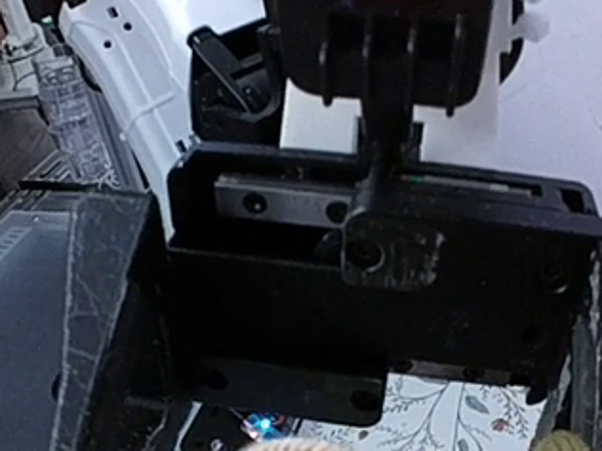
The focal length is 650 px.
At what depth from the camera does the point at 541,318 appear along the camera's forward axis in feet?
0.450

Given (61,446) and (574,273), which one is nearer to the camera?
(61,446)

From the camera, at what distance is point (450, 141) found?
0.186 m

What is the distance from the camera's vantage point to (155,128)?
41.4cm

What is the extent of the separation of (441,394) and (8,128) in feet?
3.894

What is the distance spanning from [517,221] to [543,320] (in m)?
0.027

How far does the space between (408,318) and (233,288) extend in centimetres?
4.2

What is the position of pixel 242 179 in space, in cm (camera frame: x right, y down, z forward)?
(-1.3, -1.1, 15.0)

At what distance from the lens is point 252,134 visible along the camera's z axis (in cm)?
24.9

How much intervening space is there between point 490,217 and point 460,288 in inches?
0.73

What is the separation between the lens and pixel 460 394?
0.482 meters

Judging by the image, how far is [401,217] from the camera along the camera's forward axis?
0.423ft

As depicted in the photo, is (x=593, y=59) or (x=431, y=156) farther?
(x=593, y=59)

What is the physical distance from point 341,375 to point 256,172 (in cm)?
5.3

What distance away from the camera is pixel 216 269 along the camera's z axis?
5.92 inches

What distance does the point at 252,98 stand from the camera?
25.9 centimetres

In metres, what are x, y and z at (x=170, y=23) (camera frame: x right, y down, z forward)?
(-0.061, -0.094, 0.291)

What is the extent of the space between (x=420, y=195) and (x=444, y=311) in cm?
2.8

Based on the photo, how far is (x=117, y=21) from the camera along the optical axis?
403 millimetres

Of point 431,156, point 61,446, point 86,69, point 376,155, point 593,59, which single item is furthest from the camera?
point 593,59

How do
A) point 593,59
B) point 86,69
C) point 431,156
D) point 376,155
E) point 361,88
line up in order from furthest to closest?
point 593,59 > point 86,69 > point 431,156 > point 376,155 > point 361,88

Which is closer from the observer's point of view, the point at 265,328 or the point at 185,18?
the point at 265,328

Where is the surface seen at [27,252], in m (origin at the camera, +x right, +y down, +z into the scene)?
(-0.344, 0.028, 0.771)
